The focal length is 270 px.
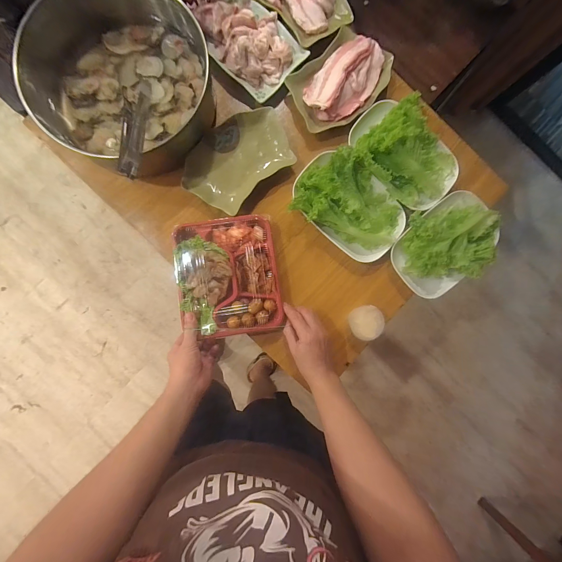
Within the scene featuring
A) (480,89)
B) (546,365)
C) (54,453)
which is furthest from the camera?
(546,365)

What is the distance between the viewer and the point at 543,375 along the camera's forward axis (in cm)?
136.4

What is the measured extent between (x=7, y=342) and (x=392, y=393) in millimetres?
1836

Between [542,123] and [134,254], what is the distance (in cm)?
205.2

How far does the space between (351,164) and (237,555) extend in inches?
21.55

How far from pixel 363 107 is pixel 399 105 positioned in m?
0.066

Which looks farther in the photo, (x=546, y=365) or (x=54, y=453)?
(x=546, y=365)

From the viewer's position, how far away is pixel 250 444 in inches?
17.15

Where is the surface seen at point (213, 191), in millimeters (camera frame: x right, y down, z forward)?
(-131, -172, 514)

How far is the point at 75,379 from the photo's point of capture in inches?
48.77

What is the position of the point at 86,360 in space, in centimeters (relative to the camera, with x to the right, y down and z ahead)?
(-90.5, 37.1, 123.9)

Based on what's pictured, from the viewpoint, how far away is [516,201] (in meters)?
1.248

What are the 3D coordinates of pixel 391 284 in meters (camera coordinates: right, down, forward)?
(0.230, 0.008, 0.554)

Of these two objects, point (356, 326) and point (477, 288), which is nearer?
point (356, 326)

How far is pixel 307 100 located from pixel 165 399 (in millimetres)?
588

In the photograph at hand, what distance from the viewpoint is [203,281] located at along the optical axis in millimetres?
498

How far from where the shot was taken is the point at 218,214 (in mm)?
540

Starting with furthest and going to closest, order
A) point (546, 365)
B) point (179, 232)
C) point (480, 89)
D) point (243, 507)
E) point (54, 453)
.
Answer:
1. point (546, 365)
2. point (54, 453)
3. point (480, 89)
4. point (179, 232)
5. point (243, 507)

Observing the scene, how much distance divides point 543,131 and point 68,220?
91.14 inches

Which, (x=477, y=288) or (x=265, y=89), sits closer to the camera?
(x=265, y=89)

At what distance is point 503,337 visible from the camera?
52.57 inches

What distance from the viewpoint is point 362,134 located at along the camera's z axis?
1.739ft

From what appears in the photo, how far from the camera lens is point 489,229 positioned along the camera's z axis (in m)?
0.514
